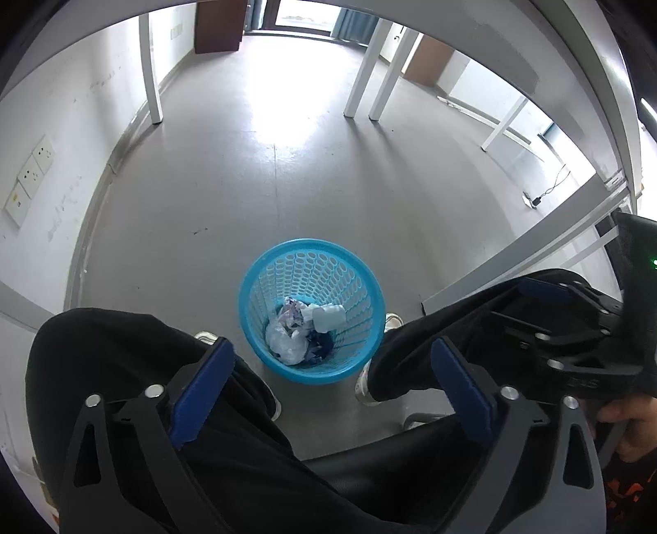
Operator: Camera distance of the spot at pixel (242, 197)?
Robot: About 79.1 centimetres
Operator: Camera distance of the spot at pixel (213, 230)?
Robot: About 71.7 centimetres
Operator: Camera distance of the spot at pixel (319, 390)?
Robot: About 60.6 centimetres
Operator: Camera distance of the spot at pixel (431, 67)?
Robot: About 169.2 centimetres
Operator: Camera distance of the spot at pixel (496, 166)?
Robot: About 148.3 centimetres
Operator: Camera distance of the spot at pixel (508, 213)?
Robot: About 123.0 centimetres
